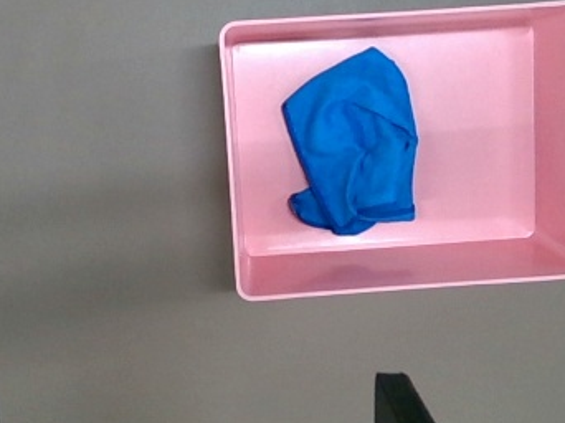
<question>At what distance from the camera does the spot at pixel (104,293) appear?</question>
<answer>25.7 in.</answer>
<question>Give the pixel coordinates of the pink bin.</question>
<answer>(405,275)</answer>
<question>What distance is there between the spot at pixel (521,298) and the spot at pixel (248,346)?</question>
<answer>11.3 in.</answer>
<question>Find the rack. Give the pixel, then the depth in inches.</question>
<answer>Not found.</answer>
